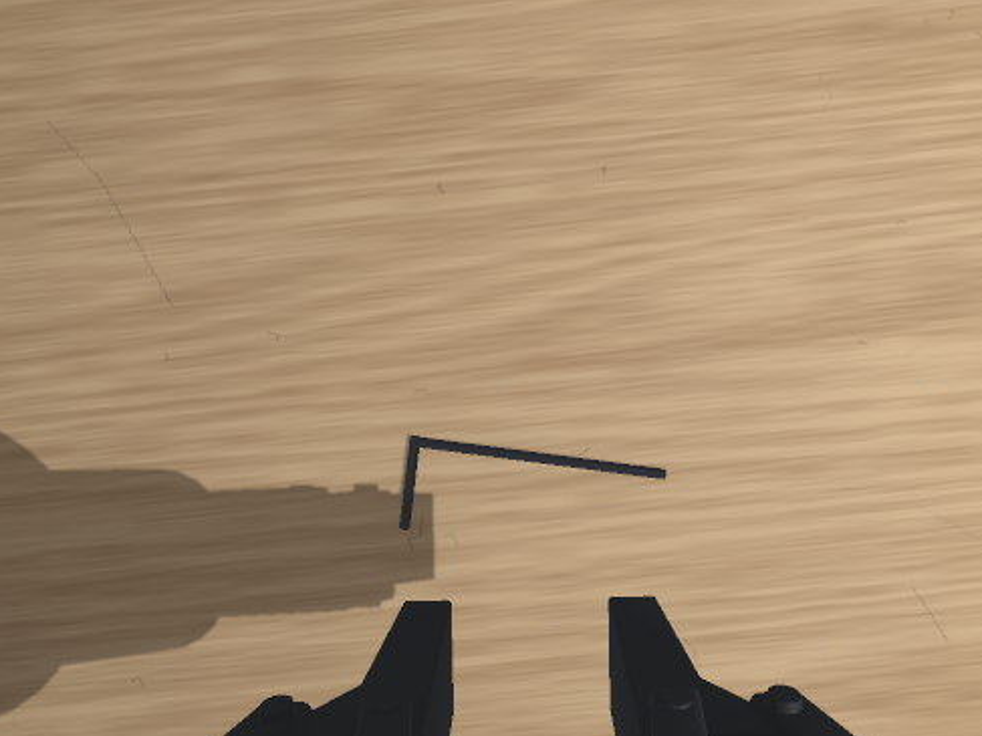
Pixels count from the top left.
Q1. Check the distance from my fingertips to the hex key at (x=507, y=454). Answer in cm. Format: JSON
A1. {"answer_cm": 7.7}

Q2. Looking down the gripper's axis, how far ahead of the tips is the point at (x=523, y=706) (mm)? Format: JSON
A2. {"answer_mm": 77}

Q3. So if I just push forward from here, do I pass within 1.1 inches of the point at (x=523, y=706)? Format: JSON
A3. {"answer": false}

